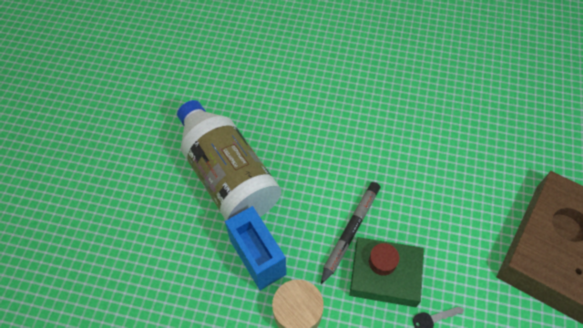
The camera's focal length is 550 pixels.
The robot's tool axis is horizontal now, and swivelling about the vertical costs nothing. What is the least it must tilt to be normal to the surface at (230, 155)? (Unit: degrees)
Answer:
84
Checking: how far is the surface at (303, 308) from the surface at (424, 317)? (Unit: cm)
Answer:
12.1
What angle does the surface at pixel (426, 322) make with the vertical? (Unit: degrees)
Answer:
90
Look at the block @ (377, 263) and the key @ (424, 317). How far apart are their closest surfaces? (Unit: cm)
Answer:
0.6
